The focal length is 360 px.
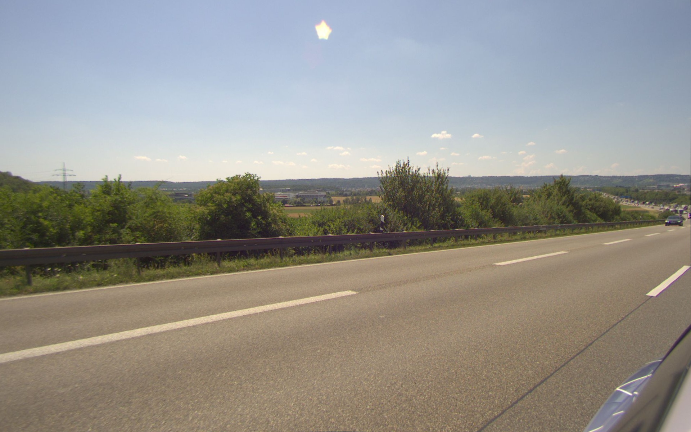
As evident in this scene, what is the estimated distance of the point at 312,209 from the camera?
17.6 metres

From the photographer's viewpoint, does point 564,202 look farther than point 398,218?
Yes

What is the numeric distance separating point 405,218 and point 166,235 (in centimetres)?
1239

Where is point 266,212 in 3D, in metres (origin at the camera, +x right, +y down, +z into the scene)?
(-2.87, 0.01, 13.81)

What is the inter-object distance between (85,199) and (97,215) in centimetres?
91

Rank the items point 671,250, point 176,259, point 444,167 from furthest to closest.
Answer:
point 444,167 → point 671,250 → point 176,259

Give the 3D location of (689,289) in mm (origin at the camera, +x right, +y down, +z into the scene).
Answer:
(6958, 1483, 7135)

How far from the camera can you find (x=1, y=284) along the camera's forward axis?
6.90 meters

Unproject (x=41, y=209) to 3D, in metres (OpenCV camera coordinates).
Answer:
(-8.42, -0.07, 10.03)

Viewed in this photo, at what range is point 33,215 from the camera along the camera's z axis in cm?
992

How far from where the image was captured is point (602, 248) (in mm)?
15378

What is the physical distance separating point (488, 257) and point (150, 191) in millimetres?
11498

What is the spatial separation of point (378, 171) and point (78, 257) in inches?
691

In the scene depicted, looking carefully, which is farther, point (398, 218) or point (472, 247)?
point (398, 218)

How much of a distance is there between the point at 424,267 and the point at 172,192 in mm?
9813

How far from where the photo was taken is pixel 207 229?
473 inches

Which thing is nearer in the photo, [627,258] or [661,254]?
[627,258]

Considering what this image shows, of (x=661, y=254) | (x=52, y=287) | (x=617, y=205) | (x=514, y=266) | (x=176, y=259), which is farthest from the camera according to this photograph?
(x=617, y=205)

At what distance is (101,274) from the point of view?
821 cm

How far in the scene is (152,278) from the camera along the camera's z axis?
26.1 ft

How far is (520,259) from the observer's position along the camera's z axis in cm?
1159

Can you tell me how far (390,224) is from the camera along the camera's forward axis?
19.3m

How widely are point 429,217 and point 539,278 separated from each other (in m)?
13.7
